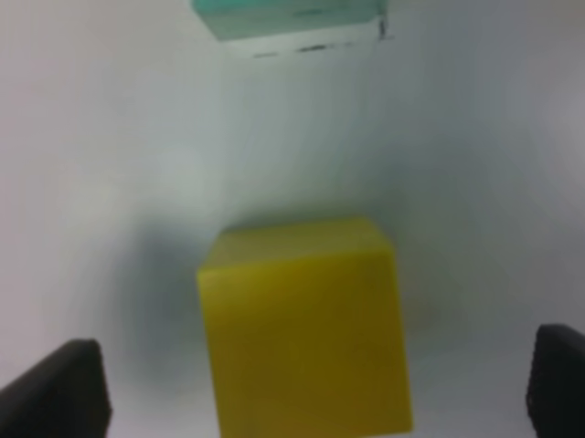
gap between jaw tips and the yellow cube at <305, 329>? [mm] 10 millimeters.
